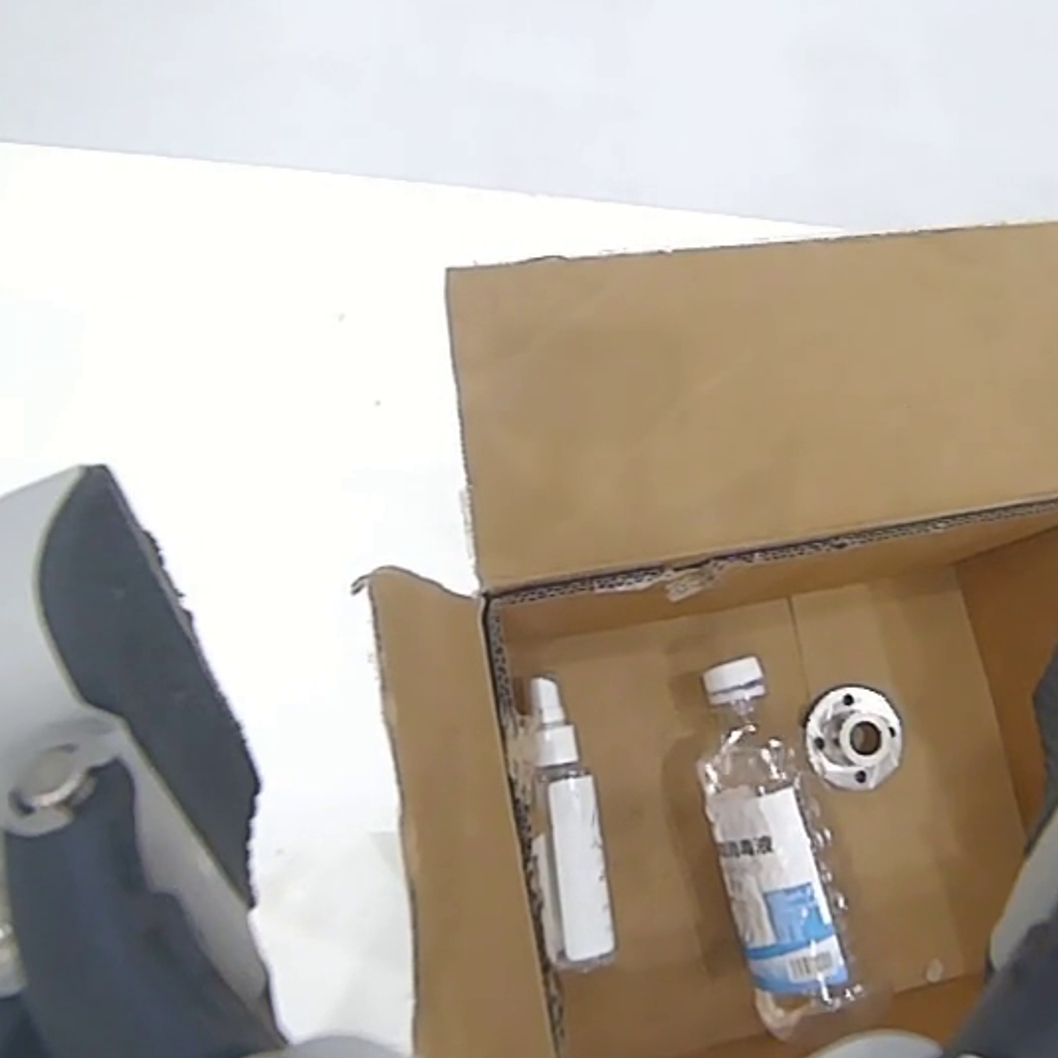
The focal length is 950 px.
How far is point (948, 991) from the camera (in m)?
0.490
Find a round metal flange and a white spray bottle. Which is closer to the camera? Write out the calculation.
Round metal flange: at (852, 734), depth ≈ 52.9 cm
White spray bottle: at (567, 833), depth ≈ 45.9 cm
Depths: 45.9 < 52.9
Closer: white spray bottle
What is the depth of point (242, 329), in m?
0.528
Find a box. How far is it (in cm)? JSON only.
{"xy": [803, 393], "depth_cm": 35.9}
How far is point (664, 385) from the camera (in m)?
0.345
